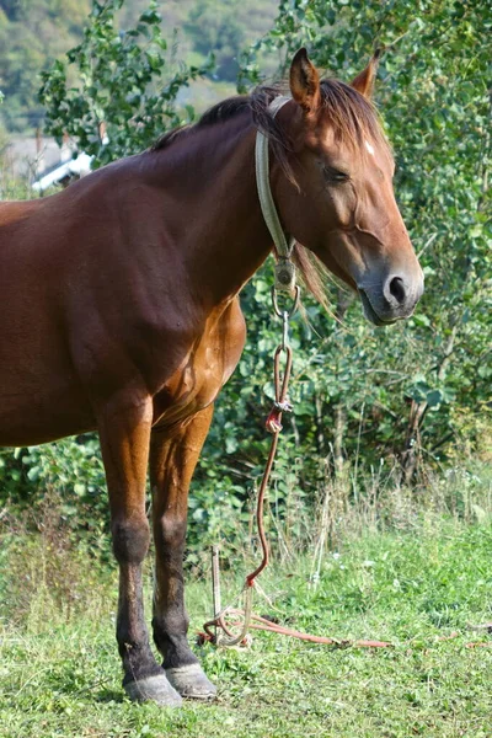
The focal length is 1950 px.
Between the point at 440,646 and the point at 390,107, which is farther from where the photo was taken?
the point at 390,107

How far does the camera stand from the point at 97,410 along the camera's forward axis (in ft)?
24.3

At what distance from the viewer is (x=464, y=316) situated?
1587 centimetres

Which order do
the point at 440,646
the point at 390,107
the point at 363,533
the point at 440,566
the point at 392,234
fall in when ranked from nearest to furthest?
1. the point at 392,234
2. the point at 440,646
3. the point at 440,566
4. the point at 363,533
5. the point at 390,107

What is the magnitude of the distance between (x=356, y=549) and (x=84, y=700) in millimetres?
5085

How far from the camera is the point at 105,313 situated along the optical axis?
289 inches

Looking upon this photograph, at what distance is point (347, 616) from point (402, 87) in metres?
6.36

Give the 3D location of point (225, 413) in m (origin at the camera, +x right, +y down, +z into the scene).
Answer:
(-0.16, 0.36, 15.82)

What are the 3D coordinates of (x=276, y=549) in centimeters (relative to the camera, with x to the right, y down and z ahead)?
(24, 145, 1567)

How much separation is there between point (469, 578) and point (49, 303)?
12.6 ft

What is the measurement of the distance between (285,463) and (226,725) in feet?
29.6

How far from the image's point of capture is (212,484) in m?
15.7

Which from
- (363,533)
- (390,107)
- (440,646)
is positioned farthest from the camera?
(390,107)

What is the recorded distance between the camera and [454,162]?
1598cm

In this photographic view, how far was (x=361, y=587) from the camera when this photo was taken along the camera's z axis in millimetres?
10516

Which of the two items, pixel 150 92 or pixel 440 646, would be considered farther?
pixel 150 92

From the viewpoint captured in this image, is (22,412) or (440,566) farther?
(440,566)

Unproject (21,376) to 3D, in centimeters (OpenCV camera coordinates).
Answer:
(-90, 3, 782)

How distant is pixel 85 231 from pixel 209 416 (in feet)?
3.40

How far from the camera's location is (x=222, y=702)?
7.65 meters

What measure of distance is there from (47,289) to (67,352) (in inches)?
10.3

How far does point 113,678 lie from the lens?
7941 mm

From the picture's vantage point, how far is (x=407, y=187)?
1644 cm
